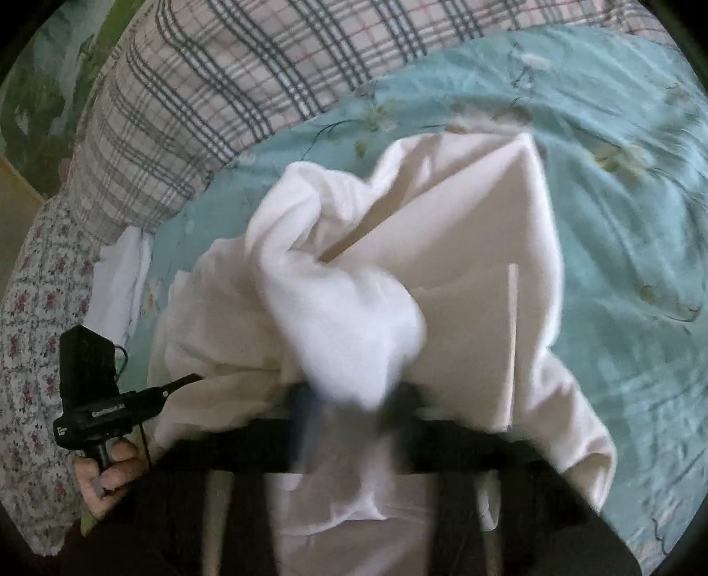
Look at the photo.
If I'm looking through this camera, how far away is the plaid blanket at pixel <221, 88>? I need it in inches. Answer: roughly 9.9 inches
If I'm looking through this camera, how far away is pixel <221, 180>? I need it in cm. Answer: roughly 38.2 centimeters
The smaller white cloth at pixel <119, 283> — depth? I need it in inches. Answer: roughly 18.2 inches
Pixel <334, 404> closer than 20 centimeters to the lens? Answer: yes
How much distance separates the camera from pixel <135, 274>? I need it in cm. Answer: roughly 48.8 centimeters
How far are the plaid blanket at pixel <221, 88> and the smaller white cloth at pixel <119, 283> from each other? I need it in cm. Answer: roughly 49.5 centimeters
